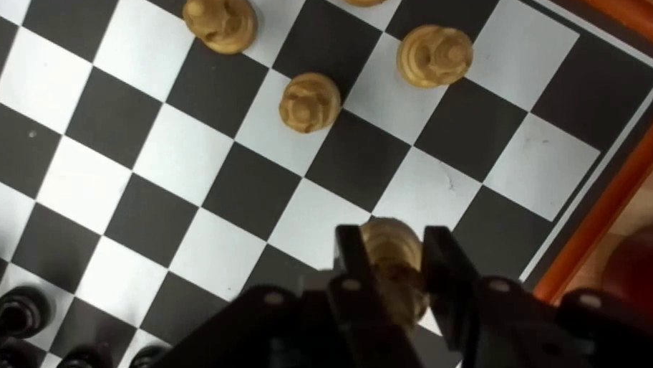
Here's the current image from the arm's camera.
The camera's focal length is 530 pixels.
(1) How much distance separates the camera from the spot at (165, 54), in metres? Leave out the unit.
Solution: 0.255
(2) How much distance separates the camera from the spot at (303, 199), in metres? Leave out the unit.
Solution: 0.267
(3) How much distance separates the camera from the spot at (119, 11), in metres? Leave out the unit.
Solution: 0.251
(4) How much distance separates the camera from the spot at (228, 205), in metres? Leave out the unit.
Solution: 0.269
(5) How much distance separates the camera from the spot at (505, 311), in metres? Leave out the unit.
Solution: 0.116
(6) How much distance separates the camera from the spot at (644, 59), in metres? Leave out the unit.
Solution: 0.252
